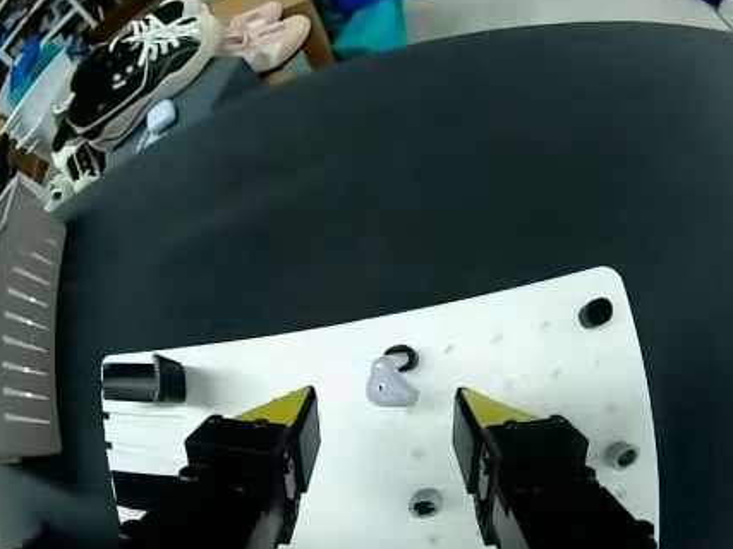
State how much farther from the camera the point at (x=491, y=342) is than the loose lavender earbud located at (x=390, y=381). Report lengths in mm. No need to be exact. 25 mm
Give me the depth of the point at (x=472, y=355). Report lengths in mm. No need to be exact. 138 mm
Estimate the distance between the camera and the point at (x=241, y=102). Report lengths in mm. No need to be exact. 237 mm
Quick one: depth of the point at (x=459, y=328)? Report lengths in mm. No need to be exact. 142 mm
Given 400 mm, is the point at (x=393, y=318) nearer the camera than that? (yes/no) yes
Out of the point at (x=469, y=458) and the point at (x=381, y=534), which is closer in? the point at (x=469, y=458)
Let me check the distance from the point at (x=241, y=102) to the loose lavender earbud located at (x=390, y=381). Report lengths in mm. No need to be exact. 228 mm
